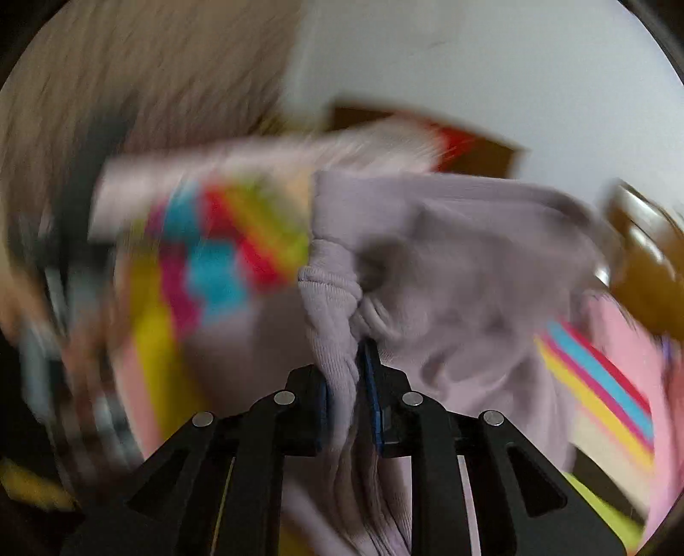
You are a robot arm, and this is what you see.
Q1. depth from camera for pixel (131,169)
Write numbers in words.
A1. Twenty-six inches.

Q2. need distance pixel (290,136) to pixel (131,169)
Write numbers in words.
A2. Fifty-one inches.

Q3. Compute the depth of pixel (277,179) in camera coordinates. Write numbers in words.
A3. Twenty-one inches.

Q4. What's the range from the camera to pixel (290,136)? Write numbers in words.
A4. Sixty-seven inches.

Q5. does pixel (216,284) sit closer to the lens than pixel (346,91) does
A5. Yes.

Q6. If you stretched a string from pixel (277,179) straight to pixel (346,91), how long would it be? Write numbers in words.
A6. Sixty-six inches.

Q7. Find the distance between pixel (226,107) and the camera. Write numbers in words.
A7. Sixty-one inches.

